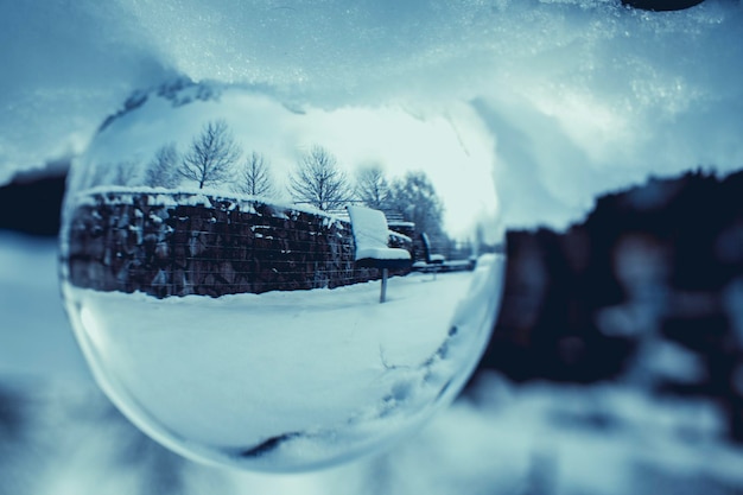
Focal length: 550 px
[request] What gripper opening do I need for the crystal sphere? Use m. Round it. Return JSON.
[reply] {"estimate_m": 0.08}
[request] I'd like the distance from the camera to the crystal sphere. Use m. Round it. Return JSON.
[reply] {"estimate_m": 0.10}
